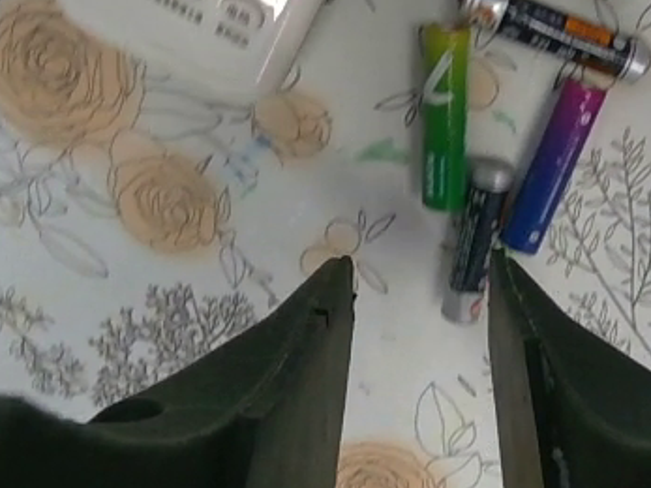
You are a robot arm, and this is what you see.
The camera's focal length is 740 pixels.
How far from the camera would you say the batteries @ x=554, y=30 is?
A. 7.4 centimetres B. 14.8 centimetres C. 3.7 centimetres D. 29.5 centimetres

B

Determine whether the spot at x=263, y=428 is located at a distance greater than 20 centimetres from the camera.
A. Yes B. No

B

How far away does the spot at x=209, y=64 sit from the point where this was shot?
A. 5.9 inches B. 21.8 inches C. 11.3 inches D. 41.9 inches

A

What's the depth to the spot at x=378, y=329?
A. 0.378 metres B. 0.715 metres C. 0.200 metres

C

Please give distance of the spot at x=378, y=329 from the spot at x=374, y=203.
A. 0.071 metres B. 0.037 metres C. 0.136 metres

B

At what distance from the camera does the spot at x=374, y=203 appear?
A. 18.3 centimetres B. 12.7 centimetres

A

